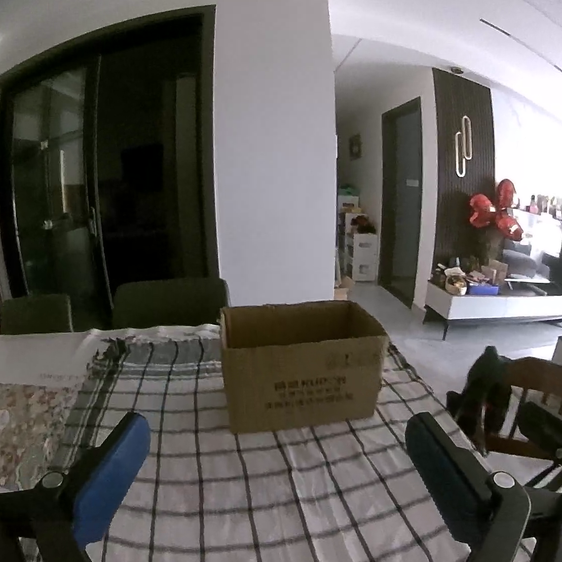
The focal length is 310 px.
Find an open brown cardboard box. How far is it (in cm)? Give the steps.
Pixel: (304, 375)
Opposite edges: (222, 371), (383, 361)
Apparent span = sqrt((383 - 222)^2 + (371 - 361)^2) = 161 px
Real span: about 22.9 cm
Depth = focal length * real span / apparent span = 310 * 22.9 / 161 = 44.1 cm
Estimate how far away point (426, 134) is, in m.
2.151
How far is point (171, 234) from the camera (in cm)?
164.4
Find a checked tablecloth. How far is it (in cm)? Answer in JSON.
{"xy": [282, 489], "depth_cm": 36.4}
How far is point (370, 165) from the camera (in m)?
3.518
